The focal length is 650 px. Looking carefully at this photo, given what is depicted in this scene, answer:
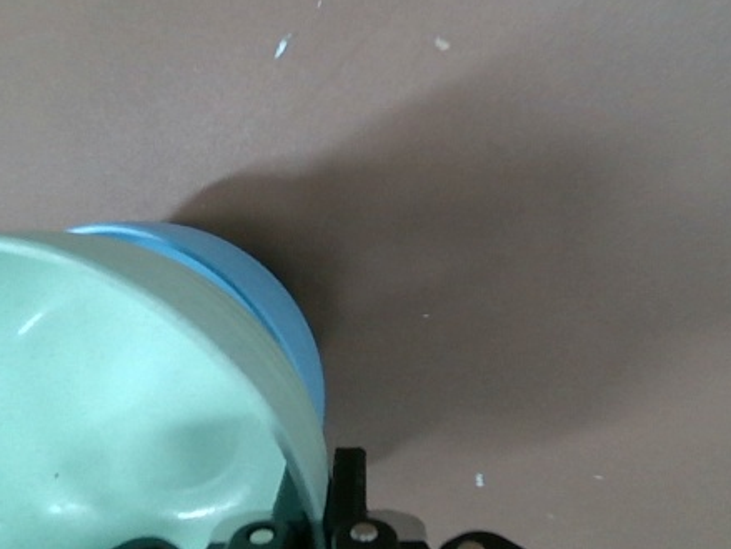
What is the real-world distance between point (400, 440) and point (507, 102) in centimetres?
13.8

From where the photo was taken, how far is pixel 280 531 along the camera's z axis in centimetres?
12.1

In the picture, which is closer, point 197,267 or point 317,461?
point 317,461

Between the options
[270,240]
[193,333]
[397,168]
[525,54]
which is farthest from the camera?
[270,240]

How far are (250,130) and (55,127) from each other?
90 millimetres

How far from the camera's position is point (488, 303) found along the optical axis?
0.769 feet

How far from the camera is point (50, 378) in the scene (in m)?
0.18

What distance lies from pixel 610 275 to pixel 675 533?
103 mm

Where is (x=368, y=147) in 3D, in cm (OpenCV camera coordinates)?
(0.1, -4.6, 22.9)

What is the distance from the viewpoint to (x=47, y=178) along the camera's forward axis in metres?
0.28

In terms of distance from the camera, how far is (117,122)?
0.845 ft

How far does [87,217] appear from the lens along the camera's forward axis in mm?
275

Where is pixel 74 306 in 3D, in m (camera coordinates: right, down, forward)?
(-0.080, 0.009, 0.178)

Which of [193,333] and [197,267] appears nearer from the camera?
[193,333]

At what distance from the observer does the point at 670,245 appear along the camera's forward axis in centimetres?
20.9

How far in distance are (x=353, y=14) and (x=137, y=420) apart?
0.487 ft

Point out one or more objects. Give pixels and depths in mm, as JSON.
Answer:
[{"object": "green bowl", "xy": [52, 430], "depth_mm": 186}, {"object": "blue bowl", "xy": [258, 296], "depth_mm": 212}]

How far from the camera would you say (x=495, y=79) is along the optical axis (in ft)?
0.69
